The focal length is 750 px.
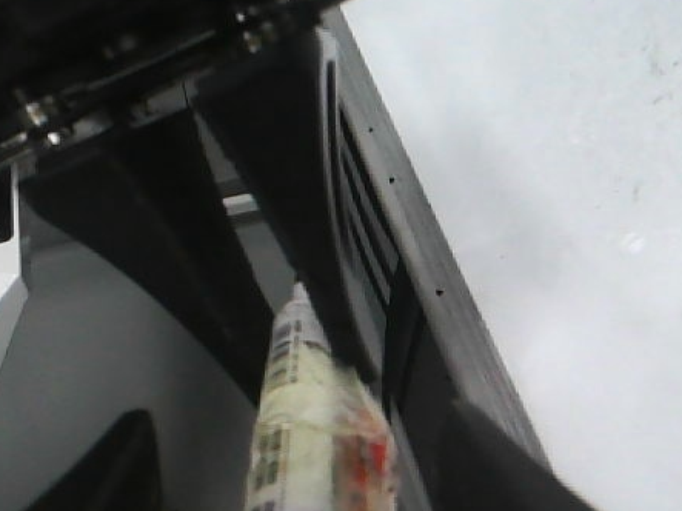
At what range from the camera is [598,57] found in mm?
291

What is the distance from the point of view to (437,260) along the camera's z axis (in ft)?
1.02

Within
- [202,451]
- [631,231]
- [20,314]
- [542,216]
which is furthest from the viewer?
[202,451]

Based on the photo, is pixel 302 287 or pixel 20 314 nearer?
pixel 302 287

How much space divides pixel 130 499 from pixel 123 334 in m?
1.33

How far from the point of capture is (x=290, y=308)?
160mm

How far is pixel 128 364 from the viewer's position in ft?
4.34

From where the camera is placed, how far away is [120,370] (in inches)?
51.89

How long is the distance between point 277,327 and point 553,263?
14.9cm

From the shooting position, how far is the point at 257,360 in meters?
0.17

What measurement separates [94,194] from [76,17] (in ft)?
0.12

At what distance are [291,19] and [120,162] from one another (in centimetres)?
4.0

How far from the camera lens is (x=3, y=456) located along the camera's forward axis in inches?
48.27

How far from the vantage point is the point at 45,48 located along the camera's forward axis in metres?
0.12

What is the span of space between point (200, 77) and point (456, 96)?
0.727 feet

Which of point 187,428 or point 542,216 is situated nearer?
point 542,216

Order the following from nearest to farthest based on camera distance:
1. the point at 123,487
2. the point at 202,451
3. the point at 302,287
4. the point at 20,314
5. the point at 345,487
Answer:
the point at 123,487 < the point at 345,487 < the point at 302,287 < the point at 20,314 < the point at 202,451

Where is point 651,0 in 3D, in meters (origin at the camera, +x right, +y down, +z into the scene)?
(0.113, -0.093, 0.283)

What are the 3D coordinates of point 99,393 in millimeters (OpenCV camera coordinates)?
(-419, 239, 1292)

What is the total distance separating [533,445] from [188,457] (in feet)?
3.42

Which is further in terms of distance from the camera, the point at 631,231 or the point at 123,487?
the point at 631,231

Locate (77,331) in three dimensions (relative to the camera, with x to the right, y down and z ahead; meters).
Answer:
(-0.483, 0.140, 1.366)

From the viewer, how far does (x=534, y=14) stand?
319mm
